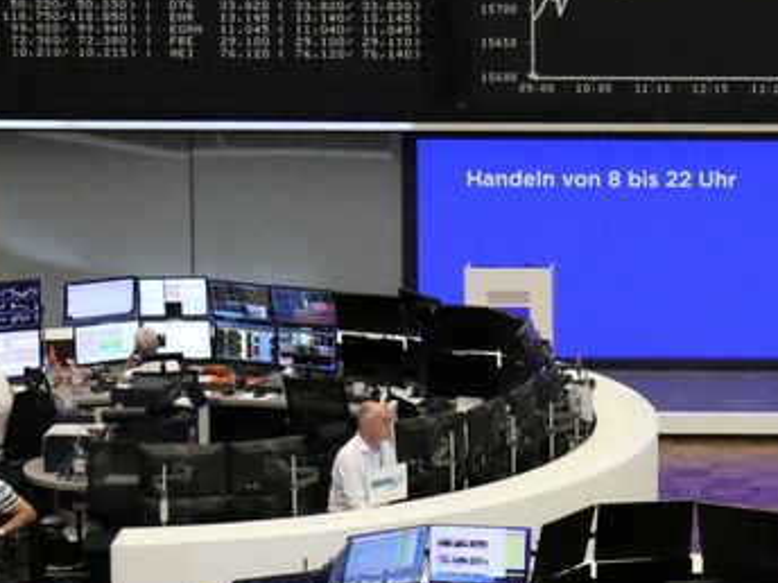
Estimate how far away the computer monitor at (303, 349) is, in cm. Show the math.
Edges: (276, 349), (338, 349)
Real size ~ 36.1 cm
Apparent size = 338 - 276 = 62 px
Focal length ~ 2610 px
Distance = focal length * real size / apparent size = 2610 * 36.1 / 62 = 1519.7 cm
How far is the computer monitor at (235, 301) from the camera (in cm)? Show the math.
Edges: (208, 299), (270, 303)
Real size ~ 37.2 cm
Apparent size = sqrt((270 - 208)**2 + (303 - 299)**2) = 62 px
Distance = focal length * real size / apparent size = 2610 * 37.2 / 62 = 1566.0 cm
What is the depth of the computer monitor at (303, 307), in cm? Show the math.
Edges: (270, 304), (335, 310)
Real size ~ 38.0 cm
Apparent size = sqrt((335 - 270)**2 + (310 - 304)**2) = 65 px
Distance = focal length * real size / apparent size = 2610 * 38.0 / 65 = 1525.8 cm
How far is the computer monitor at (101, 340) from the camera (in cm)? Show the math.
Edges: (71, 337), (139, 329)
Real size ~ 40.4 cm
Apparent size = sqrt((139 - 71)**2 + (337 - 329)**2) = 68 px
Distance = focal length * real size / apparent size = 2610 * 40.4 / 68 = 1550.6 cm
